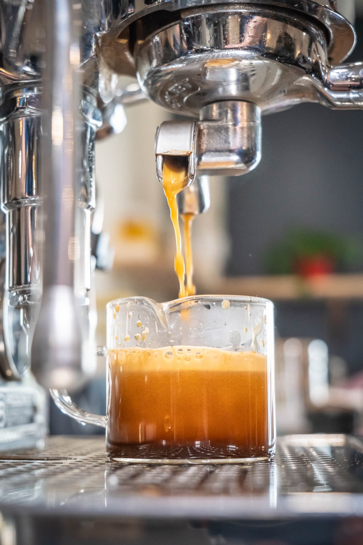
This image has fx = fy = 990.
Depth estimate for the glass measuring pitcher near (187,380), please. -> 34.9 cm.
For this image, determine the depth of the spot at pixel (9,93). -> 36.7 cm.
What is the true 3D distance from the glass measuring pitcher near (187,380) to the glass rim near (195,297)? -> 2.9 cm.
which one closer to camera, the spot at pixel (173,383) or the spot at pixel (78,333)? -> The spot at pixel (78,333).
